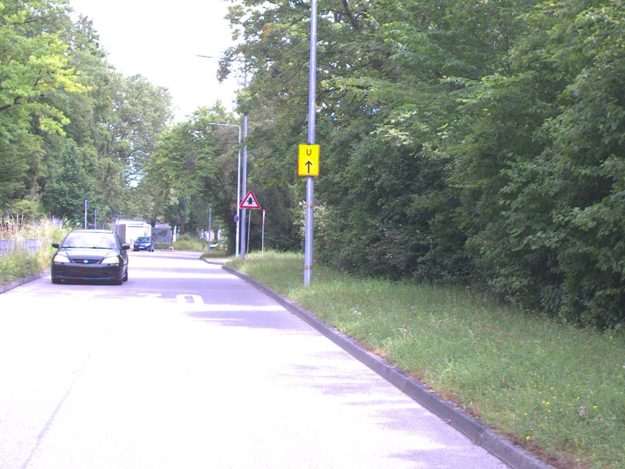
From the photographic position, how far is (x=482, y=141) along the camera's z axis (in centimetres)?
1901

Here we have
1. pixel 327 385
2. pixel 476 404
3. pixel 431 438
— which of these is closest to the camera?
pixel 431 438

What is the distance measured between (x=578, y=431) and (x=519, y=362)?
3293 mm

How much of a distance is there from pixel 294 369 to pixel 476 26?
9.29 metres

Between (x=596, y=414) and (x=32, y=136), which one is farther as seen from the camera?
(x=32, y=136)

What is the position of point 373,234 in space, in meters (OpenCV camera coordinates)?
(1.26, 0.00, 28.12)

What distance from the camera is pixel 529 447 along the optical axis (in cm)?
854

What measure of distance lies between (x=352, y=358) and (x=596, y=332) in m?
2.75

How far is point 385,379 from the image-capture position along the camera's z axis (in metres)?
13.4

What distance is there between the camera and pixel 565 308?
18316 millimetres

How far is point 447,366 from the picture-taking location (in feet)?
40.0

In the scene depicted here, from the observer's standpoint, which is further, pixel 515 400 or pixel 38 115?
pixel 38 115

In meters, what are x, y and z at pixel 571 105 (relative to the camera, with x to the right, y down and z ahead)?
(3.24, -1.59, 17.01)

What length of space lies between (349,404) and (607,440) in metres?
3.87

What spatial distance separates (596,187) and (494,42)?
245 inches

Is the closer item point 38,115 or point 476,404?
point 476,404

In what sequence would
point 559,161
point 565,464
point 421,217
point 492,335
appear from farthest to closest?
point 421,217, point 559,161, point 492,335, point 565,464

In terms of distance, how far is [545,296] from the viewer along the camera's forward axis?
744 inches

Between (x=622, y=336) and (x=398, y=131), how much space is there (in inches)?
436

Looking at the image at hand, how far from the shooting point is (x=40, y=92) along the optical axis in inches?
2613

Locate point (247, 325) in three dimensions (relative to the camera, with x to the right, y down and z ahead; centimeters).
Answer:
(-97, 136, 2057)

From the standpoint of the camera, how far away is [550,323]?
1641cm

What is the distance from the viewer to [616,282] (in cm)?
1603
